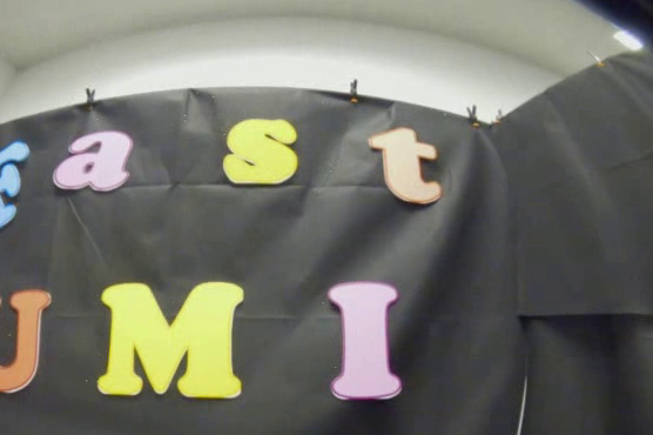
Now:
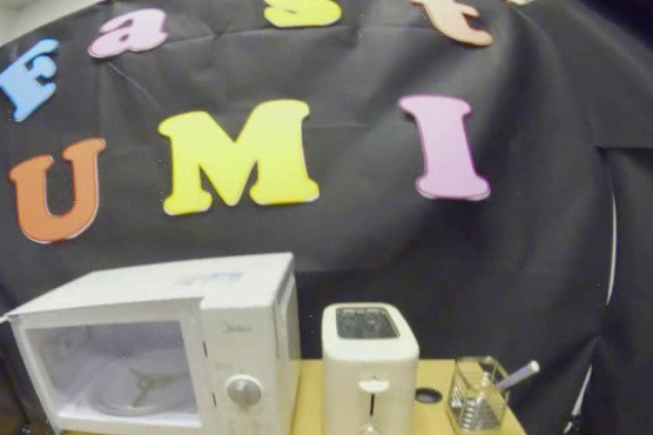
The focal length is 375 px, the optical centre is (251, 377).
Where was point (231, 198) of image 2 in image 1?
[160, 386]
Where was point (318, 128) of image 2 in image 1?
[249, 319]
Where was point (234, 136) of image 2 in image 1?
[169, 319]
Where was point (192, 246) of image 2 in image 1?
[120, 426]
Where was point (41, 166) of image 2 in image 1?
out of view
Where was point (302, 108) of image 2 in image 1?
[237, 294]
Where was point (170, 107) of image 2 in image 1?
[115, 271]
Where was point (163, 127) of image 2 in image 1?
[106, 295]
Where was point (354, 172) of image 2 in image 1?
[276, 370]
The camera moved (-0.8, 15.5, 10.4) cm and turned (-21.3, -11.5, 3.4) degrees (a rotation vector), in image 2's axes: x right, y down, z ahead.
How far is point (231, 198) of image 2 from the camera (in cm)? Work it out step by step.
Same point in image 1: (160, 386)
Lens distortion: too large to triangulate
Depth ≈ 77.1 cm
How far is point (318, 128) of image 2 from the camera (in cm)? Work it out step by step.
Same point in image 1: (249, 319)
Lens distortion: too large to triangulate
Depth ≈ 64.7 cm
